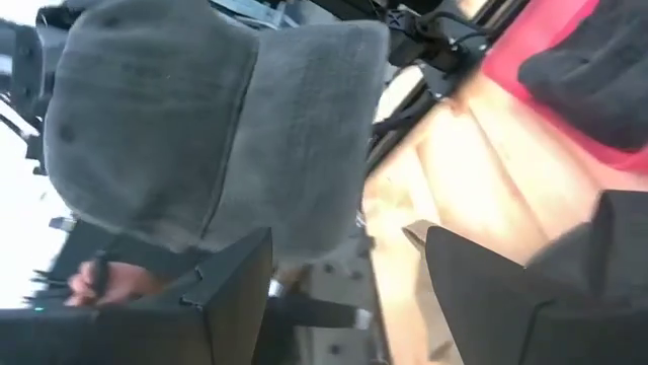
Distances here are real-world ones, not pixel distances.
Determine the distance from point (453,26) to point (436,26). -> 5.1 cm
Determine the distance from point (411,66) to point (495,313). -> 77.5 cm
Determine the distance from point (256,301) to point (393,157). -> 68.8 cm
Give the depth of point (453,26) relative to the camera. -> 57.6 cm
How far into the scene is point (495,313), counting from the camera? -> 7.2 cm
